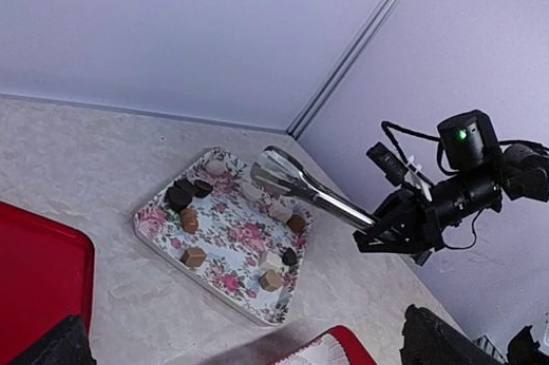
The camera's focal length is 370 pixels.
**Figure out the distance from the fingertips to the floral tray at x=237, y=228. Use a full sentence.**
The Euclidean distance from the gripper fingertips to the floral tray is 42.8 cm.

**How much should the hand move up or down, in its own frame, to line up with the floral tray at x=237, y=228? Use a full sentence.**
The up/down offset of the floral tray at x=237, y=228 from the tool axis, in the tool frame, is 23.7 cm down.

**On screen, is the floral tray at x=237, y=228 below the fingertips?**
No.

